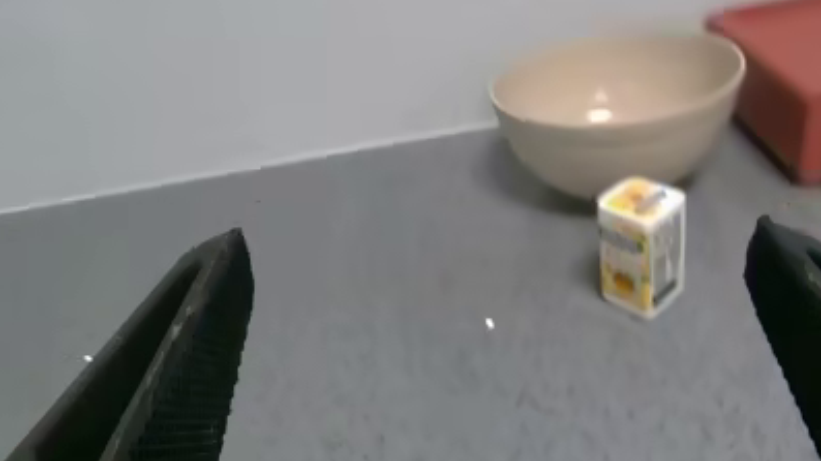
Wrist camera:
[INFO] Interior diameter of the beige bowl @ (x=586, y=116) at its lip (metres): 0.19
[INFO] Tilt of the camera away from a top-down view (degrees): 59
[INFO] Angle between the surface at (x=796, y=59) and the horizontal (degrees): 4
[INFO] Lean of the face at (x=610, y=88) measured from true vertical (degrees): 37
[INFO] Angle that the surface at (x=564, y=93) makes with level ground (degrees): 57
